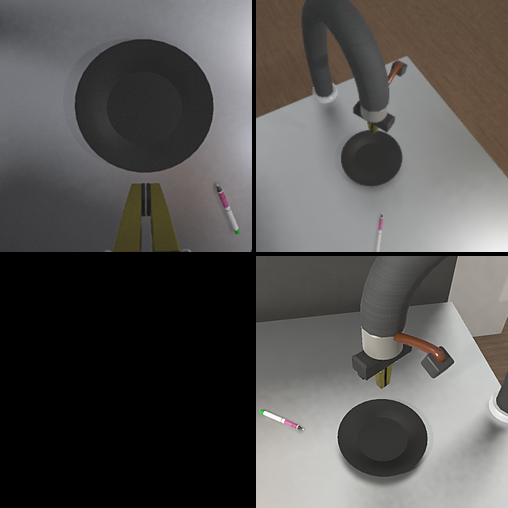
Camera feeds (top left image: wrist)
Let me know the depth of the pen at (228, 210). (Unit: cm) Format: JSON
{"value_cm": 37.8}
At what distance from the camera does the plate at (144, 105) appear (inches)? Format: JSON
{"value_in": 13.2}
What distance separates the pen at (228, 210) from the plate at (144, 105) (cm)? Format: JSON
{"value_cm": 23.5}
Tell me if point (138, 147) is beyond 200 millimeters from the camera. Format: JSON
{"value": true}
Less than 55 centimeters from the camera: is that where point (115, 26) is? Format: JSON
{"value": true}
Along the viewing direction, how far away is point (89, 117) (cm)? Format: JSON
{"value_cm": 34.1}
